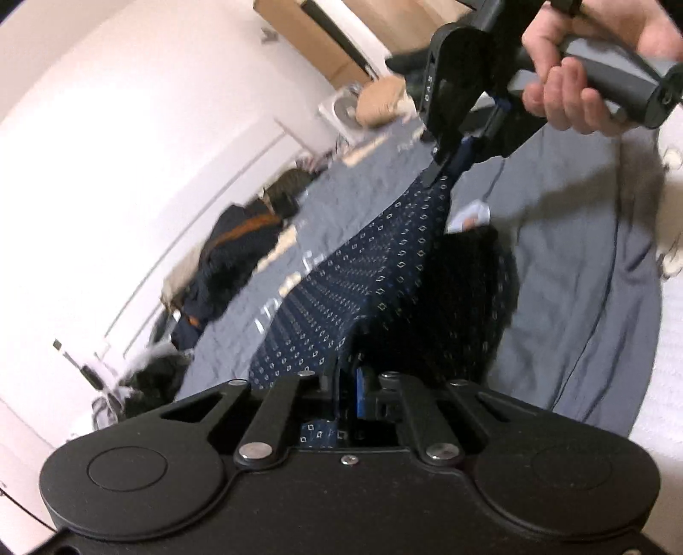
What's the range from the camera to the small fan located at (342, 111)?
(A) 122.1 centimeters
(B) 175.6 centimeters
B

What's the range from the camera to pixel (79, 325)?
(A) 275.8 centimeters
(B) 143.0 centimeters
B

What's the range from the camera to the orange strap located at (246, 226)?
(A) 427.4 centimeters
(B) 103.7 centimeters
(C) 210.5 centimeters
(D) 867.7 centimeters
B

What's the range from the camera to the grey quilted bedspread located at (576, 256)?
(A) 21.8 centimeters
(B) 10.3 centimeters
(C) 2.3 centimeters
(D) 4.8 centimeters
A

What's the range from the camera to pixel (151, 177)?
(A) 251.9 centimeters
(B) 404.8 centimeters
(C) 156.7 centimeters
C

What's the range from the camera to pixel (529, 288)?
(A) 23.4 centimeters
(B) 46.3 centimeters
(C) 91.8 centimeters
A

